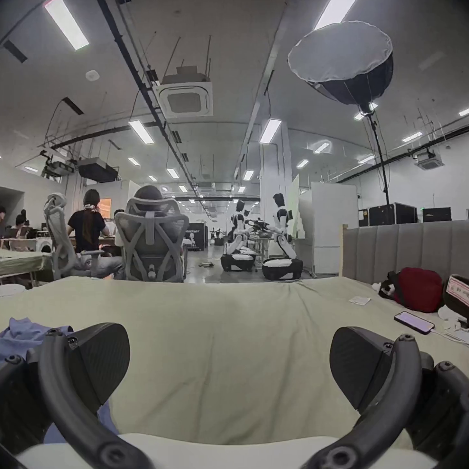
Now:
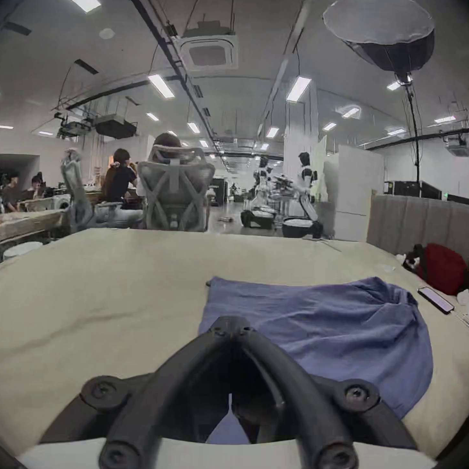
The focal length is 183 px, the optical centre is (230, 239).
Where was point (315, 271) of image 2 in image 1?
[288, 316]
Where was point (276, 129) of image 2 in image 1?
[252, 172]
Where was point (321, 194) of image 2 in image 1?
[298, 232]
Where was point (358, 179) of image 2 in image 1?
[333, 213]
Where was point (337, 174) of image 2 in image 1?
[312, 211]
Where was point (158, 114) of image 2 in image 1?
[139, 159]
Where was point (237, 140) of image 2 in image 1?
[215, 184]
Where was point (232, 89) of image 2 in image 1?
[208, 135]
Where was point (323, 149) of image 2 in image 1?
[296, 188]
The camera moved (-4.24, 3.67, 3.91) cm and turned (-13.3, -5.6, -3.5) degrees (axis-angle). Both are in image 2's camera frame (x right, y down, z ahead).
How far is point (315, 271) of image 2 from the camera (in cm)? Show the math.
In image 1: (288, 316)
Lens distortion: too large to triangulate
Depth by eye ~ 59.6 cm
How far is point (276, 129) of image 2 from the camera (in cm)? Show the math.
In image 1: (252, 172)
Lens distortion: too large to triangulate
Depth by eye ~ 595.2 cm
